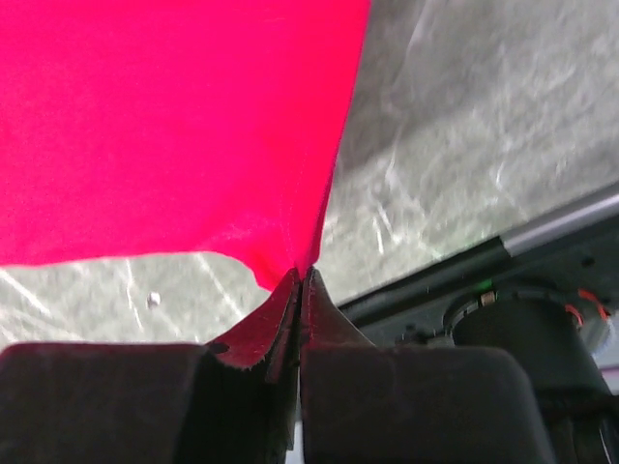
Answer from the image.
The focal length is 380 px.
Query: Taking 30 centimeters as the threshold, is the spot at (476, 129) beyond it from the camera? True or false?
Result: False
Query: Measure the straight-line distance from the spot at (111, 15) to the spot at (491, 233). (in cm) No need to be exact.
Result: Approximately 19 centimeters
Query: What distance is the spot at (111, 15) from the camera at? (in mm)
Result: Approximately 129 millimeters
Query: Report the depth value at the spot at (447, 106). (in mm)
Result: Approximately 151 millimeters
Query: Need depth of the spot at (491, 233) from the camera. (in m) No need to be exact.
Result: Approximately 0.20 meters
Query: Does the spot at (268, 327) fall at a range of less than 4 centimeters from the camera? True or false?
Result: False
